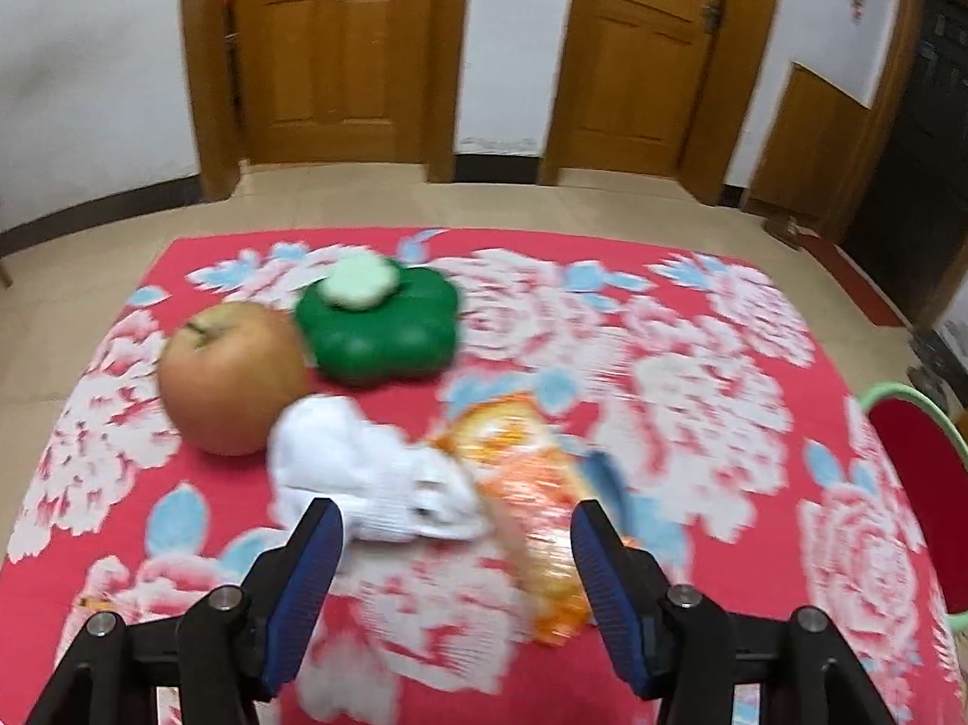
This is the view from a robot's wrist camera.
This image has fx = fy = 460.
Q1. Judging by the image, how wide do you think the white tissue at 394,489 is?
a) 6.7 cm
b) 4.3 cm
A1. b)

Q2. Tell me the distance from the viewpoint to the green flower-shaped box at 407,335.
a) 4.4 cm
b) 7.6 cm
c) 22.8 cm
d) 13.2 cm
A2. c)

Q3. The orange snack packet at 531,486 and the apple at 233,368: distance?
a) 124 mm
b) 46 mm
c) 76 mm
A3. a)

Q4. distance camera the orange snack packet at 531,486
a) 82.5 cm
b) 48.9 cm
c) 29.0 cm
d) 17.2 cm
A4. d)

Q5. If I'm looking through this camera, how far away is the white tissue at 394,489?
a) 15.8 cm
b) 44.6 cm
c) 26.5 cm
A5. a)

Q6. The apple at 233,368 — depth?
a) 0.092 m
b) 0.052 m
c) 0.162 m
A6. c)

